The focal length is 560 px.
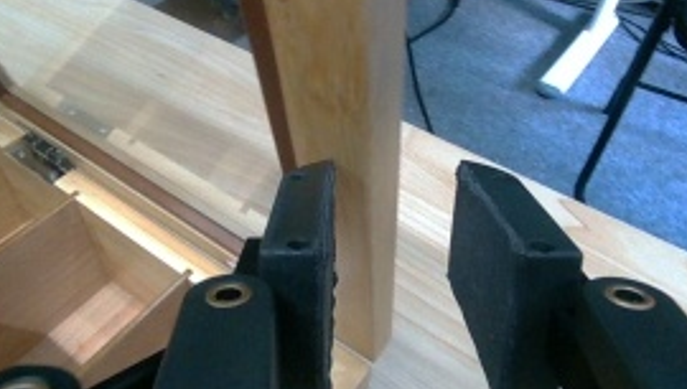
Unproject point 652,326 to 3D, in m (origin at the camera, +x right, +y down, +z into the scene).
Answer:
(0.035, 0.015, 0.063)

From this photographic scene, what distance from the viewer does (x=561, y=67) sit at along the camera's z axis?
4.768 feet

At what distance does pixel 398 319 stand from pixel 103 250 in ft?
0.493

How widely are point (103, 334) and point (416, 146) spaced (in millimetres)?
226

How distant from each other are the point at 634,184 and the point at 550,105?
0.974 ft

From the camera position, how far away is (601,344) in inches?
2.47

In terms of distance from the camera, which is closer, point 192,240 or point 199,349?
point 199,349

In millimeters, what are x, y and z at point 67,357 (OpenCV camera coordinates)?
(-131, 77, 261)

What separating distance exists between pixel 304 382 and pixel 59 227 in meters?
0.202

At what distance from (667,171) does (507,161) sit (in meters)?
0.363

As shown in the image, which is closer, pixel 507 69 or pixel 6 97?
pixel 6 97

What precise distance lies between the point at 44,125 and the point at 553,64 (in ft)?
4.896

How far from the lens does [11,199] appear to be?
294 millimetres

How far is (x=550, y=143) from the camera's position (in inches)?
51.24

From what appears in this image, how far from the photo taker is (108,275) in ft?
0.928

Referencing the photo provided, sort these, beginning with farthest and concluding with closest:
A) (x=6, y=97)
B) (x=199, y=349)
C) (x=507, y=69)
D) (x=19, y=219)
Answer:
(x=507, y=69) → (x=19, y=219) → (x=6, y=97) → (x=199, y=349)

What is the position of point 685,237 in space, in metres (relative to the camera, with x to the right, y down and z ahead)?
(0.695, 0.088, 1.122)

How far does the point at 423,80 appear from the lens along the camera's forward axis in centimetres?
145.6

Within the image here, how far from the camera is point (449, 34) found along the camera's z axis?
160.8 cm

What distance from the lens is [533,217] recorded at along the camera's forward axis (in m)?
0.083

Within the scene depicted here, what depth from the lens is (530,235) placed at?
7.7 cm

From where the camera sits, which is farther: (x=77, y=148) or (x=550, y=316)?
(x=77, y=148)

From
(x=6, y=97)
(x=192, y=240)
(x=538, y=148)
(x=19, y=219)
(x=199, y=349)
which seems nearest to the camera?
(x=199, y=349)
